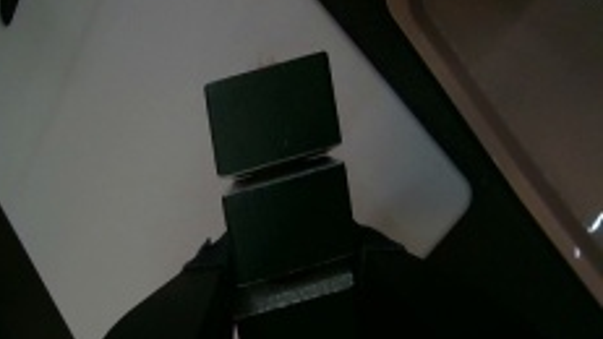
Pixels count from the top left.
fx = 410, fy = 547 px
Q: Estimate how far from the lens the white cutting board at <118, 100> is.
(A) 0.302 metres
(B) 0.157 metres
(C) 0.583 metres
A: A
Q: Which one is farther, camera-wise: the dark sushi roll at <278, 118> or the pink tray at <523, 22>?
(A) the dark sushi roll
(B) the pink tray
A: B
Q: dist the dark sushi roll at <278, 118> to the pink tray at <523, 22>?
(A) 0.155 metres
(B) 0.241 metres
A: A
Q: How long does the dark sushi roll at <278, 118> measure from end to end?
(A) 0.072 metres
(B) 0.107 metres
(C) 0.048 metres
(D) 0.032 metres
A: D
